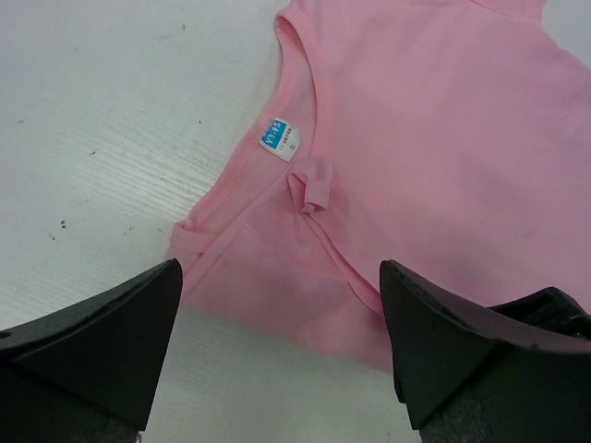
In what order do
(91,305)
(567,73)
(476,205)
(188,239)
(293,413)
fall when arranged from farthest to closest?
(567,73)
(476,205)
(293,413)
(188,239)
(91,305)

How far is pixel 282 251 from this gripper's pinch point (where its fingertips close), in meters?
0.125

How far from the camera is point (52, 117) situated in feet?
0.778

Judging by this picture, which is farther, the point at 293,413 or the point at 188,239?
the point at 293,413

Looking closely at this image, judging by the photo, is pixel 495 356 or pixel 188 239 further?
pixel 188 239

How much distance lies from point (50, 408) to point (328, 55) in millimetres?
286

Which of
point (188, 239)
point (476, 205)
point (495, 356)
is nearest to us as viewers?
point (495, 356)

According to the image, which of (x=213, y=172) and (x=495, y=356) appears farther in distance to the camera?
(x=213, y=172)

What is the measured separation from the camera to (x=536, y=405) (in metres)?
0.056

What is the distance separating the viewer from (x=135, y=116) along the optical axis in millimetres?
250

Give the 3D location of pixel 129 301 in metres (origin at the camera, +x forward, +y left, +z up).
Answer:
(0.102, 0.046, -0.021)

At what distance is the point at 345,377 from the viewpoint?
29.2 centimetres

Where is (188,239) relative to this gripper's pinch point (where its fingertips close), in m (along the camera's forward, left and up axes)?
(0.106, 0.069, 0.007)

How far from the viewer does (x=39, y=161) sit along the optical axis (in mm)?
235

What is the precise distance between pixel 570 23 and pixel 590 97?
75mm

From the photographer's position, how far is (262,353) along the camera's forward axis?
0.274m

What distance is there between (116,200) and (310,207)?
13.7cm

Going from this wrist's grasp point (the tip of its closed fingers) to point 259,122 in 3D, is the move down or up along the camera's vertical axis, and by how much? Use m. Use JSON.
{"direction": "up", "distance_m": 0.095}

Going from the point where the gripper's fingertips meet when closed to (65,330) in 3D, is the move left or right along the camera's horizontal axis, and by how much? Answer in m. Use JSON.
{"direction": "left", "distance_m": 0.045}

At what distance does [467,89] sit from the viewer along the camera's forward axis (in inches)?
12.63

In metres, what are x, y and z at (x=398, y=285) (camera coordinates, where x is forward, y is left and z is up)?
(0.124, -0.036, -0.021)

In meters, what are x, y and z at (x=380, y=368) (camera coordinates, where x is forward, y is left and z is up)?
(0.298, -0.072, -0.118)

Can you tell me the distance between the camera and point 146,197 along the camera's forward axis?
9.94 inches

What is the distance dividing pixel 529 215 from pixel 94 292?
1.229 feet

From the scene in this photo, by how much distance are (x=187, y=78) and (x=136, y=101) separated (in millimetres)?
40

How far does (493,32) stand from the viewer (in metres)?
0.328

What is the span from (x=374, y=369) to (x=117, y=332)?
0.817ft
